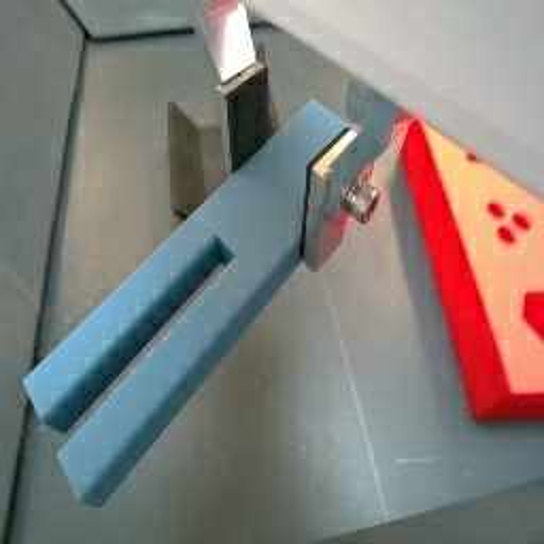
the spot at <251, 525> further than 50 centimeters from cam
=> No
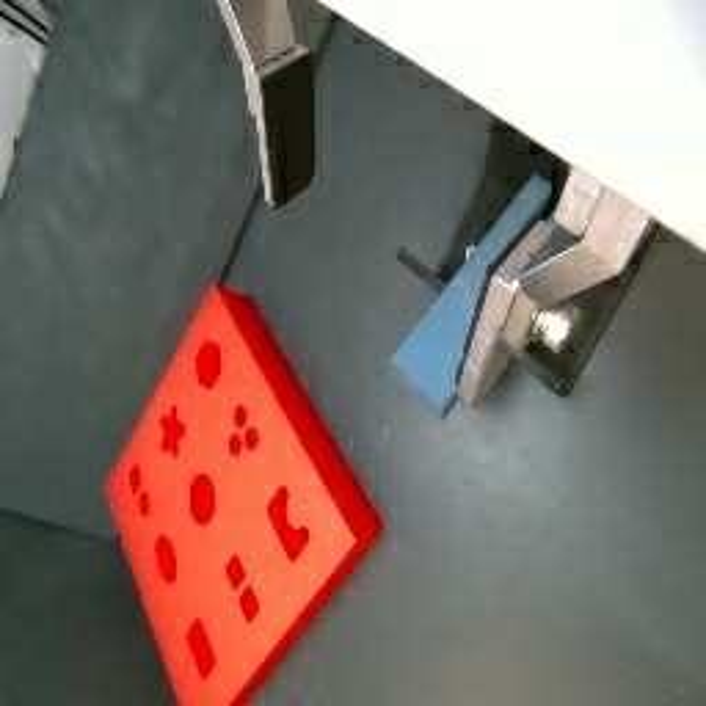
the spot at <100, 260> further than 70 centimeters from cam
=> No
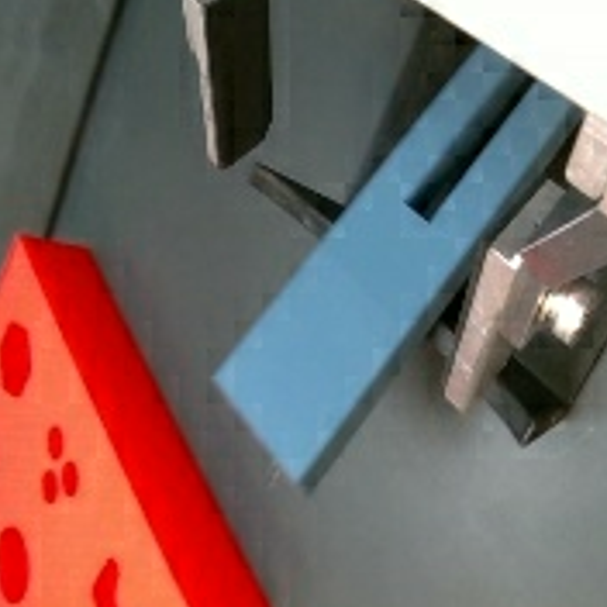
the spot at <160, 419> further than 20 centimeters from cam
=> Yes
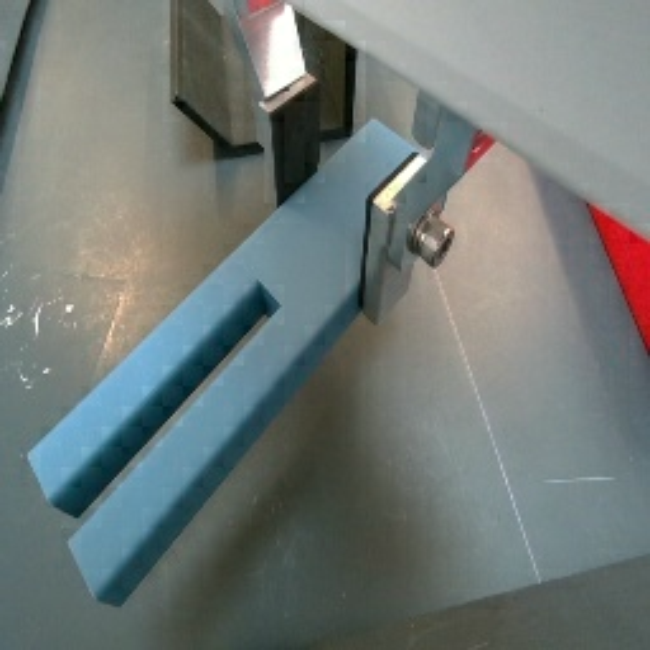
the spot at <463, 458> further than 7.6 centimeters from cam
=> Yes
